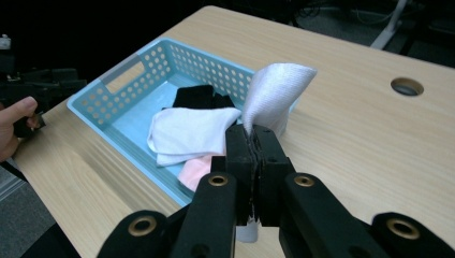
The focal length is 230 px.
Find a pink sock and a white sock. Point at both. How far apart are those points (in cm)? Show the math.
Pink sock: at (194, 171), depth ≈ 33.0 cm
White sock: at (185, 133), depth ≈ 36.1 cm
Gap across the image ≈ 5.6 cm
Depth gap = 36.1 - 33.0 = 3.1 cm
Distance = √(gap across the image² + depth gap²) = √(5.6² + 3.1²) = 6.4 cm
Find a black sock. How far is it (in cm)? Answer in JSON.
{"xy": [201, 97], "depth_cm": 42.3}
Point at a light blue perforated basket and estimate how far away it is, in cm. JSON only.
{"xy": [121, 70], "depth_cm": 40.5}
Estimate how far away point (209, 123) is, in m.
0.359
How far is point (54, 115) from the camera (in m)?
0.471
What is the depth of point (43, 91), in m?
0.370
